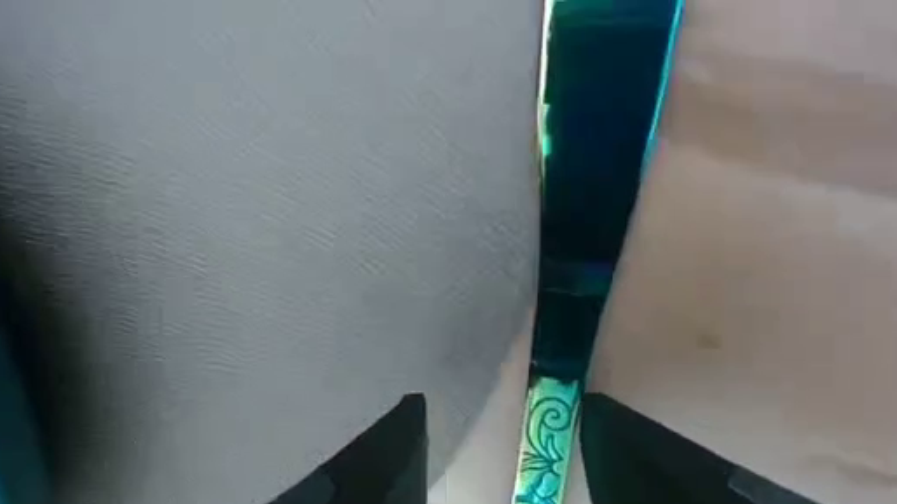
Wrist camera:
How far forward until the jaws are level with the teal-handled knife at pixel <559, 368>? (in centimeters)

0.8 centimeters

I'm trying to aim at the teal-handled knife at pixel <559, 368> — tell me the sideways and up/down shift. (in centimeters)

right: 1.2 centimeters, then up: 0.6 centimeters

